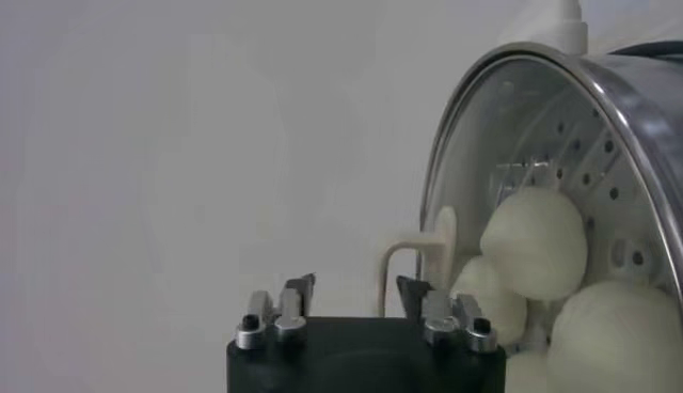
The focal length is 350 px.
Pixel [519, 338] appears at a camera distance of 26.6cm.
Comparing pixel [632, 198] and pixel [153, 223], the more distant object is pixel [153, 223].
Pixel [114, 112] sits 51.3cm from the camera.
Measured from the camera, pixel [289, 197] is 54.4cm away.
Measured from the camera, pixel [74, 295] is 55.6cm away.
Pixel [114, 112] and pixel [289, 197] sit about 28.5cm from each other.
